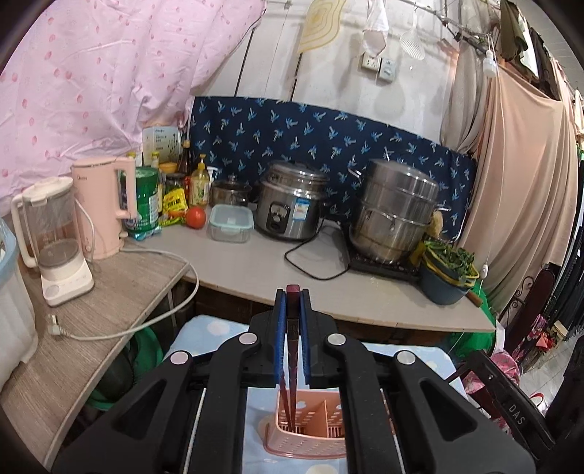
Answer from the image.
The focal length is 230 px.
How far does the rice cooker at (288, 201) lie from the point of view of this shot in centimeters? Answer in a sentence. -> It's about 72.9cm away.
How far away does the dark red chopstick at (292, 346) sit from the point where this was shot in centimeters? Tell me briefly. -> Estimated at 11.4cm.
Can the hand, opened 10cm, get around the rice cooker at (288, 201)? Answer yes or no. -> No.
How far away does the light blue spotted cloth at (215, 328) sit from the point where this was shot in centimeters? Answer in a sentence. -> The camera is 44.1cm from the light blue spotted cloth at (215, 328).
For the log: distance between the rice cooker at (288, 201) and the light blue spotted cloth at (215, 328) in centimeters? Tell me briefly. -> Close to 45.6cm.
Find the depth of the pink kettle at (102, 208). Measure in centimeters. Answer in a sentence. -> Its depth is about 38.4cm.
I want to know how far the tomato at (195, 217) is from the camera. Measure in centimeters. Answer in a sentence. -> The tomato at (195, 217) sits about 72.3cm away.
